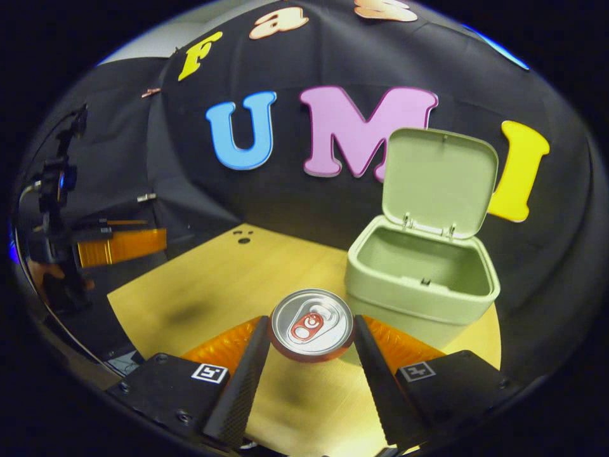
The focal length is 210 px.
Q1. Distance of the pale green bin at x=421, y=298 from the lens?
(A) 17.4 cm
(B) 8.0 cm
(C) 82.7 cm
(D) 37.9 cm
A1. A

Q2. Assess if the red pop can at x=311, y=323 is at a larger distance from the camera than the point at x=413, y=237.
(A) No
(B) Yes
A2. A

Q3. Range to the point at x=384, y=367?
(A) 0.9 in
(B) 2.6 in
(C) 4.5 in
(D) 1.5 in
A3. B

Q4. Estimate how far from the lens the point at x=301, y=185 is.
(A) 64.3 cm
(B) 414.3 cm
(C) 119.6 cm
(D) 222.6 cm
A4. A

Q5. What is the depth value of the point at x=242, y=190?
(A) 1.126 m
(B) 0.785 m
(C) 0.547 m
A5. B

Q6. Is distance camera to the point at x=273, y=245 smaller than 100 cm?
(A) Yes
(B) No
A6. A

